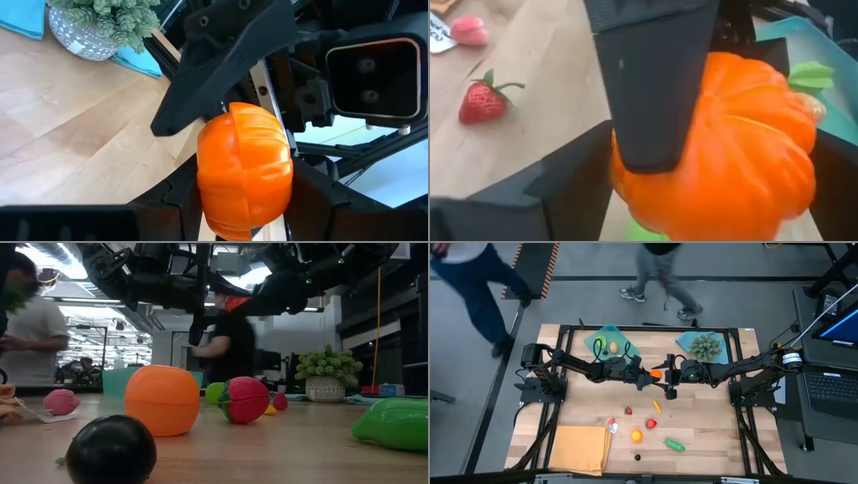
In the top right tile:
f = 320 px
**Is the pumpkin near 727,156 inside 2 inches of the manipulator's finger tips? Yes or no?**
yes

